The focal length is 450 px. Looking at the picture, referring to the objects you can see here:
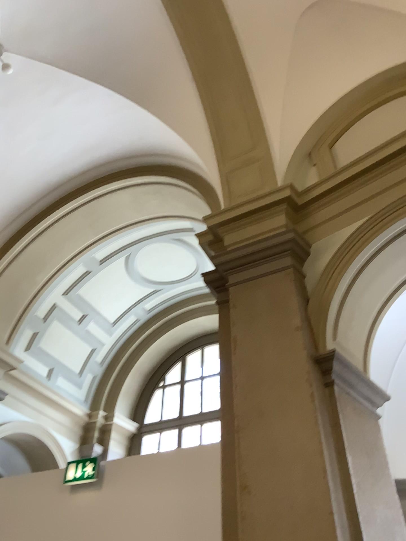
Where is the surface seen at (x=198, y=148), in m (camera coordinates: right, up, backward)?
(-0.05, 1.27, -4.73)

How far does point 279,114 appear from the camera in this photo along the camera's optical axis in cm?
439

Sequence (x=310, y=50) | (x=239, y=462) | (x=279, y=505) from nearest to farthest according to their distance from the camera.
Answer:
(x=279, y=505), (x=239, y=462), (x=310, y=50)

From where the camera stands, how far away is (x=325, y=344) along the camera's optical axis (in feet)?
10.6

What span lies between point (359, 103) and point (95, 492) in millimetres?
4361

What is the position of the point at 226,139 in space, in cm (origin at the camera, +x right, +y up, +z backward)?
(23, 131, -455)

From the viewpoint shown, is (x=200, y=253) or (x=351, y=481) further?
(x=200, y=253)

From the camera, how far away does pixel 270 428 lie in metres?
2.77

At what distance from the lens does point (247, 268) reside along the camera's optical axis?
367cm

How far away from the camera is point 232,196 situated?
173 inches

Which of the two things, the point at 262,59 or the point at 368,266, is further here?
the point at 262,59

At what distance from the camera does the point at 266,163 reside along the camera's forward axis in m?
4.27

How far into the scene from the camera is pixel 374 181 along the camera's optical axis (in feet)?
11.7

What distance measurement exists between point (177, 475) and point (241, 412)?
1.38 m

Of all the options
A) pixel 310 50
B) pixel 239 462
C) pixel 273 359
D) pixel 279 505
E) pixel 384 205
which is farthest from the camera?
pixel 310 50

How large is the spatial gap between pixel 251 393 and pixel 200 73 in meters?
3.28

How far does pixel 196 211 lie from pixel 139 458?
2.50 meters

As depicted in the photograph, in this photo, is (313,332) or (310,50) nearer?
(313,332)

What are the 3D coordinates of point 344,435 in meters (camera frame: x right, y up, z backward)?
(0.88, -1.03, -2.81)

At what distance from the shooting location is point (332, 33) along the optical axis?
4.21 meters

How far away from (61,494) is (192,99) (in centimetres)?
415

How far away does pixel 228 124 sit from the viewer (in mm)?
4551

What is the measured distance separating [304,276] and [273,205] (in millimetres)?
781
